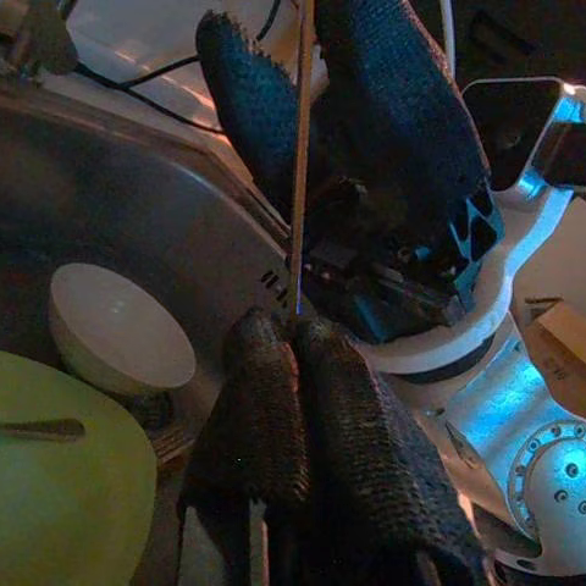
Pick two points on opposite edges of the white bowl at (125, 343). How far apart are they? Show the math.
Real size ~ 13.2 cm
Endpoints: (50, 289), (182, 384)
Size in pixels = sqrt((182 - 50)**2 + (384 - 289)**2) = 163 px
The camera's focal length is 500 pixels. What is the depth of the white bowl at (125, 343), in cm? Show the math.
Distance = focal length * real size / size in pixels = 500 * 13.2 / 163 = 40.5 cm
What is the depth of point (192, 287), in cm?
55.8
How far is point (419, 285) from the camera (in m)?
0.148
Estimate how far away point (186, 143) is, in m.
0.534
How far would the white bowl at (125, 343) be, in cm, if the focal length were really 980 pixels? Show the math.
Distance = focal length * real size / size in pixels = 980 * 13.2 / 163 = 79.4 cm
